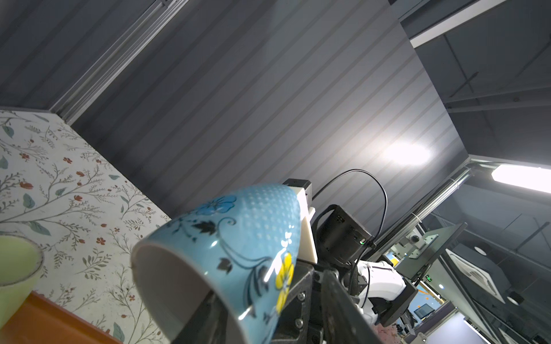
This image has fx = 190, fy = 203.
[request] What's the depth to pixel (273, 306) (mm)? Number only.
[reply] 89
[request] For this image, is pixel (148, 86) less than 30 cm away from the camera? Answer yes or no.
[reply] no
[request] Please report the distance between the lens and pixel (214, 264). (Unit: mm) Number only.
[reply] 77
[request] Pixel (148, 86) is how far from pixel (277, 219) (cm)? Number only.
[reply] 64.2
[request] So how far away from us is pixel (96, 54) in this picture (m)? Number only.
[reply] 0.498
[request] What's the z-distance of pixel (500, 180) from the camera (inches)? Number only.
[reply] 24.7
